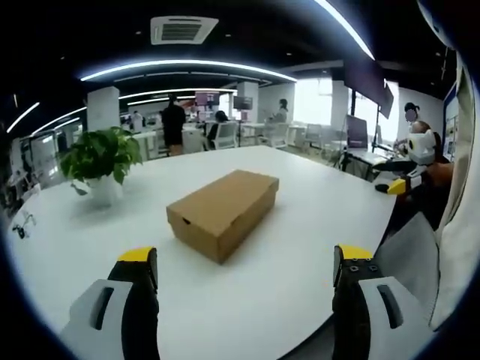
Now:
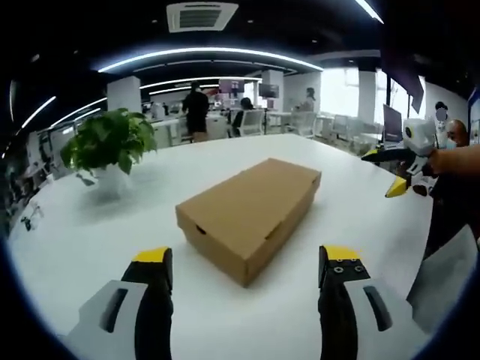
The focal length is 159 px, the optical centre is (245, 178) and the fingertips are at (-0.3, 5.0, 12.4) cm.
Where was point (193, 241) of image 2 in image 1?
[179, 234]
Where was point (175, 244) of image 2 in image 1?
[161, 242]
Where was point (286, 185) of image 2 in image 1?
[248, 189]
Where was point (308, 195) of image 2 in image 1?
[266, 196]
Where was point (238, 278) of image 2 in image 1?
[213, 256]
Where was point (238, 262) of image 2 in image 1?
[212, 240]
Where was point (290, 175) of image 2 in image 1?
[252, 182]
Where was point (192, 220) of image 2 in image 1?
[179, 215]
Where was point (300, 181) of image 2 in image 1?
[259, 186]
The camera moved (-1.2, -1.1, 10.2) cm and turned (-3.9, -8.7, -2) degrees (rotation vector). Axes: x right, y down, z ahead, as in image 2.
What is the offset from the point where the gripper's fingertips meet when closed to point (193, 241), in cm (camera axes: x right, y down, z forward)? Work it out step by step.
In image 1: (179, 234)
Lens distortion: large, but it mostly cancels out here
With the camera's turn undone = (179, 234) rotated by (3.9, 8.7, 2) degrees = (205, 218)
Shift in y = 218 - 241 = -23 px
Pixels from centre = 218 - 178 = 40 px
Depth = (focal length * move down - pixels from centre * move ahead) / shift = (159 * (-1.1) - 40 * 10.2) / (-23) = (-174.9 - 408) / (-23) = -582.9 / (-23) = 25.3 cm
Right of the camera ~ -9.1 cm
Down from the camera ~ 10.9 cm
From the fingertips = (right, down, depth) - fingertips = (-9.1, 10.9, 25.3) - (-0.3, 5.0, 12.4) = (-8.8, 5.9, 12.9) cm
If I closed now, would that point be between the fingertips? no
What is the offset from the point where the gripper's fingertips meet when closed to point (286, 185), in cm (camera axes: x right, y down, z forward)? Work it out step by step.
In image 1: (248, 189)
Lens distortion: too large to triangulate
Depth ~ 30.5 cm
Right of the camera = (x - centre x) * depth / focal length = (286 - 245) * 30.5 / 159 = 7.9 cm
Down from the camera = (y - centre y) * depth / focal length = (185 - 178) * 30.5 / 159 = 1.3 cm
From the fingertips = (right, down, depth) - fingertips = (7.9, 1.3, 30.5) - (-0.3, 5.0, 12.4) = (8.2, -3.7, 18.1) cm
If I closed now, would that point be between the fingertips? no
